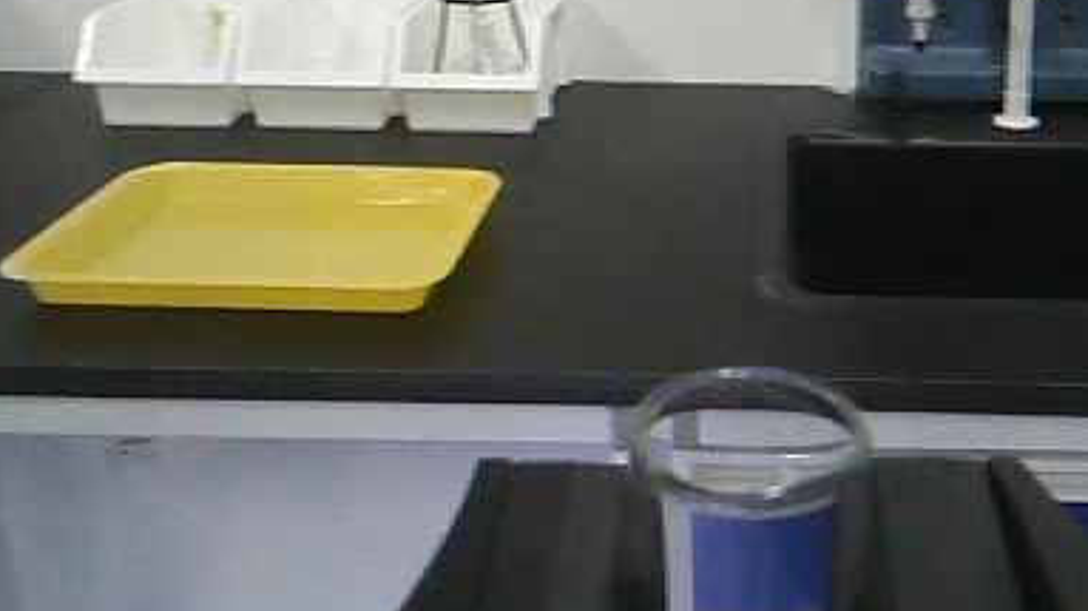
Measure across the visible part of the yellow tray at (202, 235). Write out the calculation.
Real size: about 32.9 cm
Opposite edges: (41, 232), (470, 240)
Size in the image = sqrt((470 - 41)^2 + (240 - 232)^2) = 429 px
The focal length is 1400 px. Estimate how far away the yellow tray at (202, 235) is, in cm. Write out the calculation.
Distance = focal length * real size / size in the image = 1400 * 32.9 / 429 = 107.4 cm
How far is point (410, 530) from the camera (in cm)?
140.3
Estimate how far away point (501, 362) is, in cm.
96.4
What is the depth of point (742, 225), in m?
1.206
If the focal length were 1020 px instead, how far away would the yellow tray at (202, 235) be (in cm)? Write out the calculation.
Distance = focal length * real size / size in the image = 1020 * 32.9 / 429 = 78.2 cm
